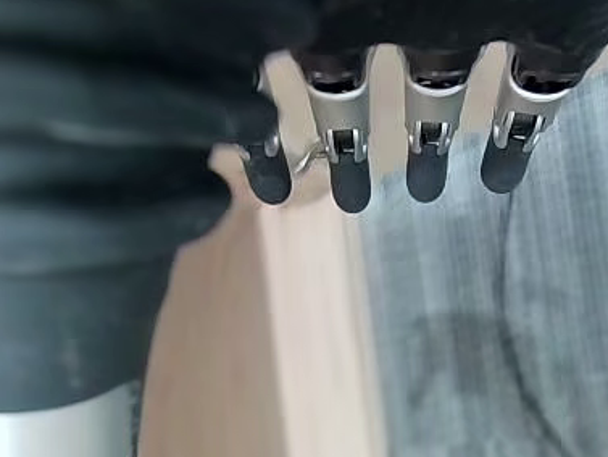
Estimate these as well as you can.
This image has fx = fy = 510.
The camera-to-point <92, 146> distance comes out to 5 cm.
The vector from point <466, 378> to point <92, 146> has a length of 62 cm.
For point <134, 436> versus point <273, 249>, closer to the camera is point <134, 436>.
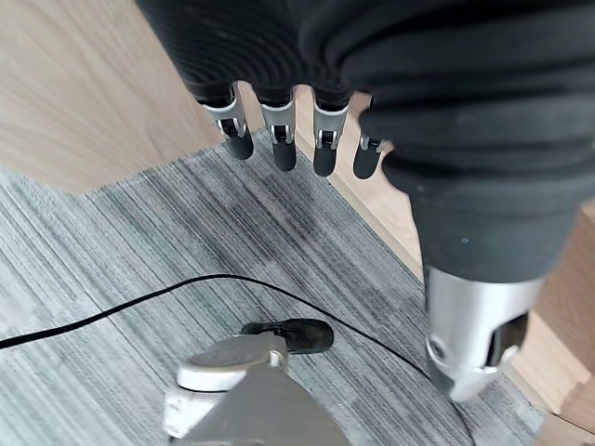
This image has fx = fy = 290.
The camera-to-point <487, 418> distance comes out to 57 cm.
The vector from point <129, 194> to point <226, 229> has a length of 20 cm.
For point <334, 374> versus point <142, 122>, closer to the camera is point <142, 122>.
